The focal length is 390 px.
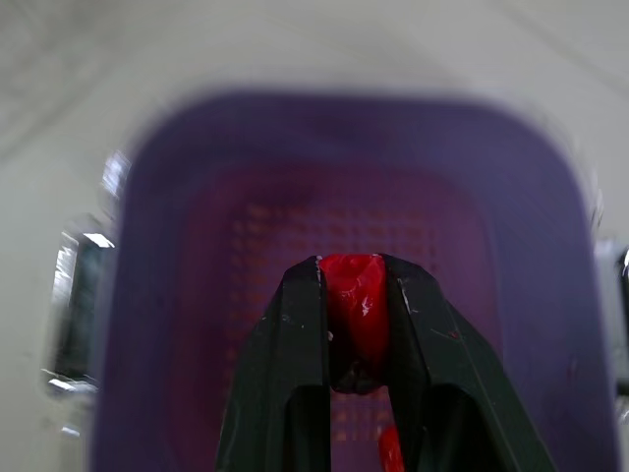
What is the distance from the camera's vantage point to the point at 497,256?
17.3 centimetres

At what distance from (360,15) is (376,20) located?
0.011 m

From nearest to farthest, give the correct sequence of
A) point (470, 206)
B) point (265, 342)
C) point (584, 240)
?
point (265, 342) < point (584, 240) < point (470, 206)

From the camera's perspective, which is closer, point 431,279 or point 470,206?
point 431,279

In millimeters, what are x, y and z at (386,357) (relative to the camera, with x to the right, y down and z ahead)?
(14, 23, 74)

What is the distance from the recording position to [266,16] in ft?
0.769

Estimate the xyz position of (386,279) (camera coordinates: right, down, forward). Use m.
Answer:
(0.015, 0.009, 0.080)

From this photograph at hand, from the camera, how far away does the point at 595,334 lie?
0.129 metres

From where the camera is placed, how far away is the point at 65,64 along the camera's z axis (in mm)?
223

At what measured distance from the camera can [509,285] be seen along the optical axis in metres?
0.167

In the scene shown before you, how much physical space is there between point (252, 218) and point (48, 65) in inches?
6.14

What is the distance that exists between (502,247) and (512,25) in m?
0.160

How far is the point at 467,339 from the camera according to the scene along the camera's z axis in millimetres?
63

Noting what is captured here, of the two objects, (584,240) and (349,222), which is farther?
(349,222)

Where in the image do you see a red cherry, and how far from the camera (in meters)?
[354,305], 0.075 meters

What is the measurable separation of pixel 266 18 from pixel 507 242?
188mm

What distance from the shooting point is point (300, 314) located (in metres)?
0.067

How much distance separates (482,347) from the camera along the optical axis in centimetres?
6.2
